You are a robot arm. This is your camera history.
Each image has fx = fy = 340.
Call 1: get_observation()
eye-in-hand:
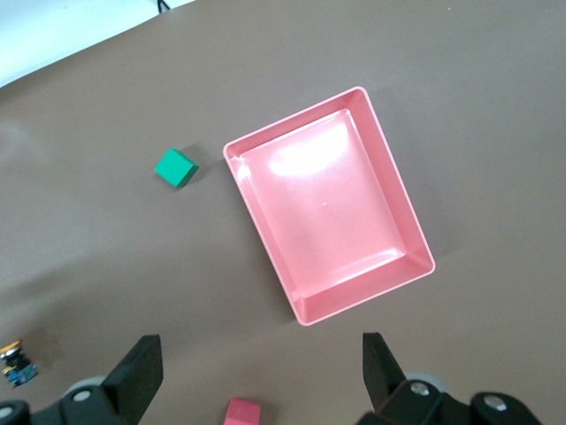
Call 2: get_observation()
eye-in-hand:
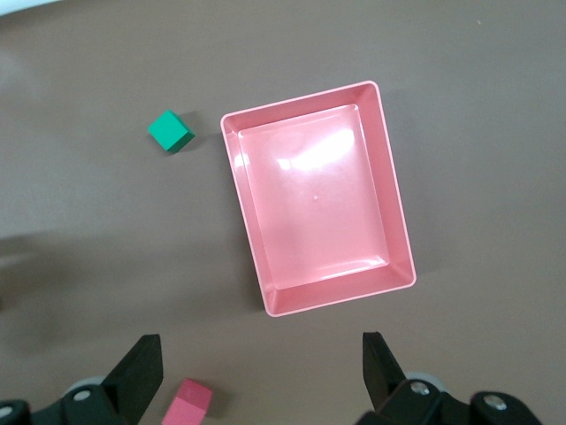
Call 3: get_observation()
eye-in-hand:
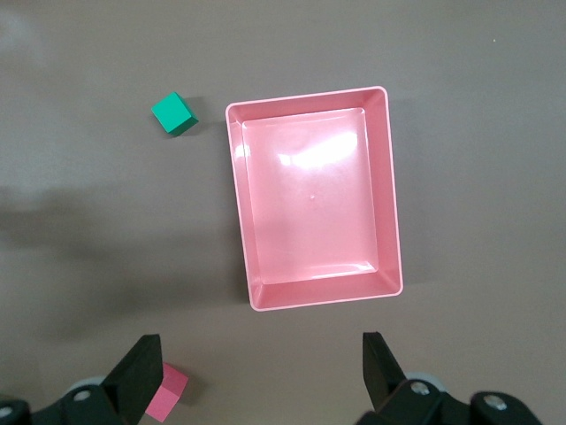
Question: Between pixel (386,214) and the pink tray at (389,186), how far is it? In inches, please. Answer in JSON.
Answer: {"estimate_in": 2.0}

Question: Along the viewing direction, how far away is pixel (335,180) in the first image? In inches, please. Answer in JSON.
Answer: {"estimate_in": 24.6}

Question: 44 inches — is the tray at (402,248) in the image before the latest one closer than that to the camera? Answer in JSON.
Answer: {"estimate": true}

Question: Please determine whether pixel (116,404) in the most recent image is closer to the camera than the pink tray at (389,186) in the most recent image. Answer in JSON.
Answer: {"estimate": true}

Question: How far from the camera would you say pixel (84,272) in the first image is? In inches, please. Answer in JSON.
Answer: {"estimate_in": 25.4}

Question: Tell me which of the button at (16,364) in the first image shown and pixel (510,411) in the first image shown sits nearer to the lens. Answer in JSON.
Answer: {"estimate": "pixel (510,411) in the first image shown"}

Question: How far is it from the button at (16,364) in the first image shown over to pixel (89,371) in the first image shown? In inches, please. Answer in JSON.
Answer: {"estimate_in": 4.9}

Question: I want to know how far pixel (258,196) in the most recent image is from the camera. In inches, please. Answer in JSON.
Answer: {"estimate_in": 24.0}

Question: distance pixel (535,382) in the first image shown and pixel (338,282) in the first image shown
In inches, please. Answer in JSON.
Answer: {"estimate_in": 17.3}

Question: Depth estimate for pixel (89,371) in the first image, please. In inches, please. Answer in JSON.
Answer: {"estimate_in": 26.3}

